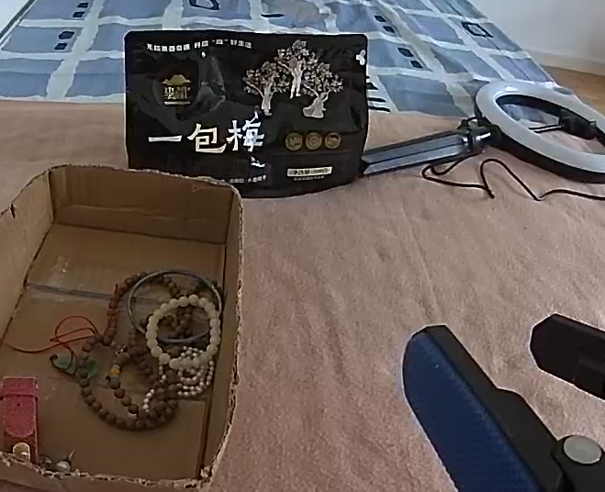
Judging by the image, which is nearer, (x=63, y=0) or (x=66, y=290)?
(x=66, y=290)

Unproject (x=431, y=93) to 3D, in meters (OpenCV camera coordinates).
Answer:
(0.202, -0.221, 0.820)

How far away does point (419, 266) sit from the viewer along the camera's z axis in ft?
1.658

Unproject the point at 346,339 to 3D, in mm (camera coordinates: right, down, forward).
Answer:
(35, 71, 429)

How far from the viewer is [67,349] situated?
0.367 meters

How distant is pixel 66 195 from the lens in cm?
44.6

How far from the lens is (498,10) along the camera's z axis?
5.769 feet

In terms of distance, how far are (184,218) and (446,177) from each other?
311mm

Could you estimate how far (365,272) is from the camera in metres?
0.489

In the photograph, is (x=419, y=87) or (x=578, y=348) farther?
(x=419, y=87)

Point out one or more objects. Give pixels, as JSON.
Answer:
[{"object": "cardboard box", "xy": [218, 285]}]

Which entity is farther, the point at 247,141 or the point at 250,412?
the point at 247,141

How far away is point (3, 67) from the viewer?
0.697m

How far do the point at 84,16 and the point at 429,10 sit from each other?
0.751 m

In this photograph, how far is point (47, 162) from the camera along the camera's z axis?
0.526 m

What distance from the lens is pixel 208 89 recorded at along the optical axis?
0.493m

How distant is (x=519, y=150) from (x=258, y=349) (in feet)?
1.487

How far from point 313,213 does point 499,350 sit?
21.8 centimetres
